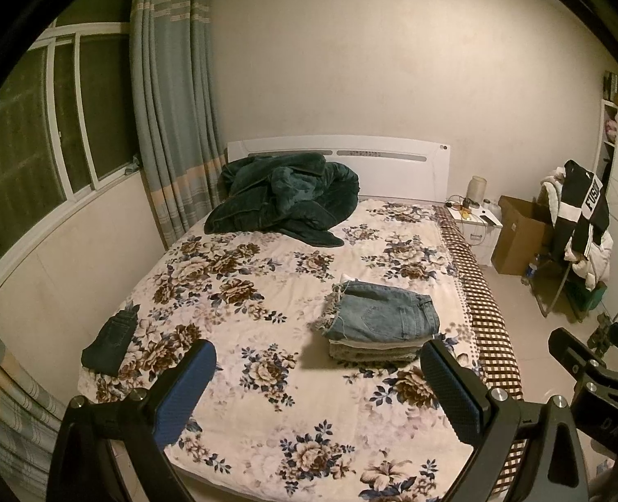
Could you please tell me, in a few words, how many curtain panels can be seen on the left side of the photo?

Two curtain panels

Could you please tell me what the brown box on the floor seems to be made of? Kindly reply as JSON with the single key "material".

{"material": "cardboard"}

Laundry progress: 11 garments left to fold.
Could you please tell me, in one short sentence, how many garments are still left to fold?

There are 11 garments left to fold.

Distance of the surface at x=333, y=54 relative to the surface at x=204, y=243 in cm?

It comes to 173 centimetres.

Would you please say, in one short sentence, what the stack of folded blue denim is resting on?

The stack of folded blue denim is resting on the bed.

